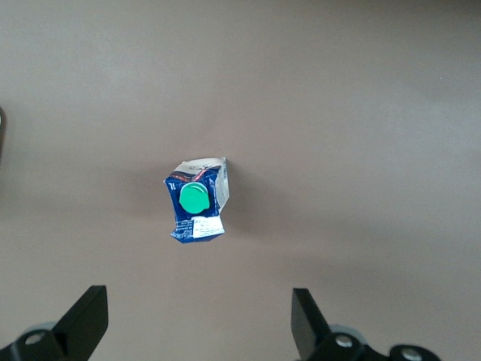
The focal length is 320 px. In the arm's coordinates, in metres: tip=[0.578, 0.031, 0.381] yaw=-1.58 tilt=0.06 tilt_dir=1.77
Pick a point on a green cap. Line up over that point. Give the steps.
Green cap: pixel (193, 200)
Where the gripper would land: (227, 192)
Gap right in the picture ~ -0.031 m
Gap up in the picture ~ 0.016 m (measured in the arm's xy plane; from this camera angle, the point appears below the landing spot)
Picture right, in the arm's axes = (cos(yaw), sin(yaw)) = (cos(-1.58), sin(-1.58)) = (-0.009, -1.000)
Picture up, in the arm's axes = (-sin(yaw), cos(yaw)) = (1.000, -0.009)
Move = gap right * picture right + gap up * picture up = -0.031 * (-0.009, -1.000) + 0.016 * (1.000, -0.009) = (0.016, 0.031) m
Goal = tip + move = (0.578, 0.031) + (0.016, 0.031) = (0.594, 0.062) m
Length of the move = sqrt(0.016**2 + 0.031**2) = 0.035 m
Lined up before moving (within 0.02 m)? 0.035 >= 0.02, so no
